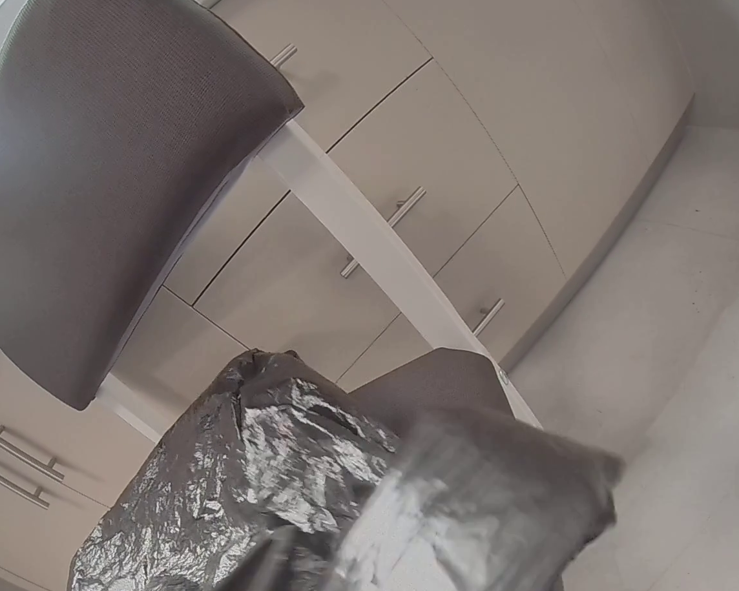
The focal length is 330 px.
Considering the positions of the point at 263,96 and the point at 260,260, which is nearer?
the point at 263,96

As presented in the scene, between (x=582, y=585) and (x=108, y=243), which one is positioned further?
(x=582, y=585)

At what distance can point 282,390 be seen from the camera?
0.502 feet

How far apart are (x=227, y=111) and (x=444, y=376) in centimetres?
18.8

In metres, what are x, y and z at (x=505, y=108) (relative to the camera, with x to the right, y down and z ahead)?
(0.204, -0.285, 0.466)

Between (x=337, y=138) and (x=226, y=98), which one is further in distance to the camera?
(x=337, y=138)

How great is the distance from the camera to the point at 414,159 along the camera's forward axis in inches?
17.07

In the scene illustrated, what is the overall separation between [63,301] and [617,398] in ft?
2.45

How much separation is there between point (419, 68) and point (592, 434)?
607 mm

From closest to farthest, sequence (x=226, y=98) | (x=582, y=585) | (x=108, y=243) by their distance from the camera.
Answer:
1. (x=226, y=98)
2. (x=108, y=243)
3. (x=582, y=585)

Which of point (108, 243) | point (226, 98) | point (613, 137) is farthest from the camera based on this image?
point (613, 137)

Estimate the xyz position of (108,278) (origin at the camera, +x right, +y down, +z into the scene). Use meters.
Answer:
(-0.180, -0.019, 0.195)

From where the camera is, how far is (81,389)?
0.825 ft

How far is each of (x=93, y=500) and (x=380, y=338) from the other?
0.53 metres

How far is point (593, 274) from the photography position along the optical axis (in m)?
0.70

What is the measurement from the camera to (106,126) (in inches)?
5.92

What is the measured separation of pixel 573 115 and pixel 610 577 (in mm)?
721

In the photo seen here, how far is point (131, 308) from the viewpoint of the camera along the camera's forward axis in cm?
20.9

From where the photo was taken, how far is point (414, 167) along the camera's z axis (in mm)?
437

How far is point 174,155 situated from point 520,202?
0.49 m

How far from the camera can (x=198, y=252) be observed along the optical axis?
1.187 ft

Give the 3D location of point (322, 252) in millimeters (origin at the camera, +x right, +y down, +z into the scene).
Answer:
(-58, -54, 418)

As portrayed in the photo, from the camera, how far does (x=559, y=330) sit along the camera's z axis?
66.6 centimetres
